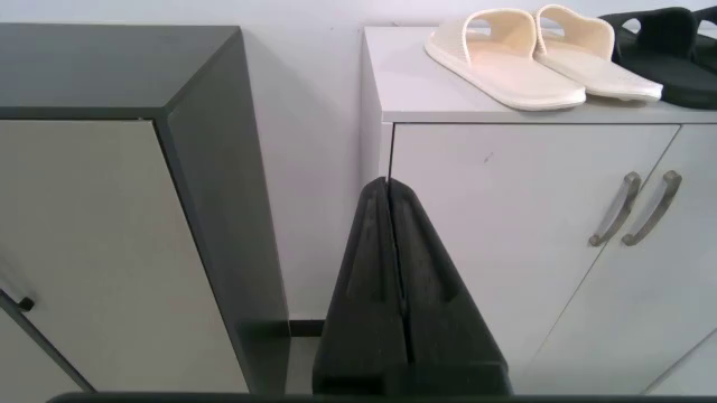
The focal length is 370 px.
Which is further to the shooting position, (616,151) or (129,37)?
(129,37)

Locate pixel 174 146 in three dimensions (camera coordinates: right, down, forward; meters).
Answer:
(-0.147, -0.049, 0.299)

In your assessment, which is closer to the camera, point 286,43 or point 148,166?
point 148,166

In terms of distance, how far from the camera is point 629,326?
50.4 centimetres

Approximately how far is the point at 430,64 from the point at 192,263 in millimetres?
314

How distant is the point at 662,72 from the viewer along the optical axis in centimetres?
32.2

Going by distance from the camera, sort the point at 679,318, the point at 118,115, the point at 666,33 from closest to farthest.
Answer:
1. the point at 118,115
2. the point at 666,33
3. the point at 679,318

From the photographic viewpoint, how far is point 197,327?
1.468ft

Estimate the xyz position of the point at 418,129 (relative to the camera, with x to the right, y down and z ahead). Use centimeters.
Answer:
(4.9, -6.1, 28.9)

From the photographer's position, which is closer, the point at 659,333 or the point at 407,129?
the point at 407,129

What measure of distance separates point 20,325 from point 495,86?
0.596 metres

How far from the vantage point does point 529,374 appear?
57.4cm

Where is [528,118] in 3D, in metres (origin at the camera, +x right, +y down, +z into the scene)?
(0.136, -0.070, 0.289)

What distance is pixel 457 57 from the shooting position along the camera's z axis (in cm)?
34.5

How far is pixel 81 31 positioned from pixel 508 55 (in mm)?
497

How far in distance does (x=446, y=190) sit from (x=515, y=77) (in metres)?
0.111

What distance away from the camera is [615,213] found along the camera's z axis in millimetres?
357

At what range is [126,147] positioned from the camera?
292mm

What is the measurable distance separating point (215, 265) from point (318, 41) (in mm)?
330

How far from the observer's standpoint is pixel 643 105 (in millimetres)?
302

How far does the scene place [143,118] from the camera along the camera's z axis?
11.00 inches

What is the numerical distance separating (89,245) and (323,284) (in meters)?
0.528

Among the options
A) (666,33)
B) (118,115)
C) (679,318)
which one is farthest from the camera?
(679,318)
